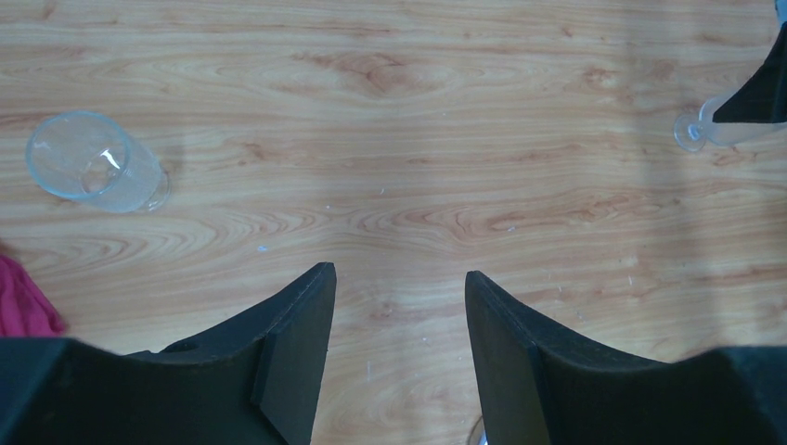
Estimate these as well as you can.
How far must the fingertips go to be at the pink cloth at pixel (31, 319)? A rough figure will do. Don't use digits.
Forty centimetres.

